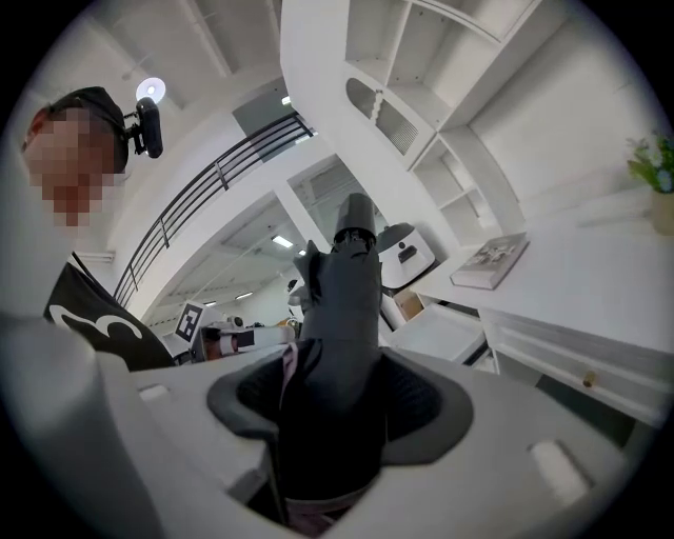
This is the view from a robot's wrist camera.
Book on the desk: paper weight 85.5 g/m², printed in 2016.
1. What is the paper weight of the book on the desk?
85.5 g/m²
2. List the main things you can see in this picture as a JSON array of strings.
["person with a blurred face", "dark cap with a device attached", "black railing", "white shelves", "white desk", "open drawer", "book", "potted plant", "dark gripper or robot arm", "black-and-white square marker", "ceiling lights"]
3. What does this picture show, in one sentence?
It shows a wide fisheye view of a white indoor space with shelves, a desk and a person at the left, seen from behind a dark gripper or robot arm.
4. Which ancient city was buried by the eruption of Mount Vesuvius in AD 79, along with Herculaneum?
Pompeii
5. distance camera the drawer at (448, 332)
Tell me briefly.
The estimated depth of the drawer at (448, 332) from the camera is 57.5 cm.
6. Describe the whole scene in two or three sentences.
A fisheye camera looks along a dark gripper or robot arm in a bright, mostly white room. On the right are white shelves and a desk with a book and a potted plant, and on the left is a person with a blurred face wearing a dark cap with a device attached. Behind them is an upper level with a black railing, and ceiling lights are on.
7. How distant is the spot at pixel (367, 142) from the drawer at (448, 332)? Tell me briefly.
Going straight from the drawer at (448, 332) to the spot at pixel (367, 142) covers 162.9 cm.
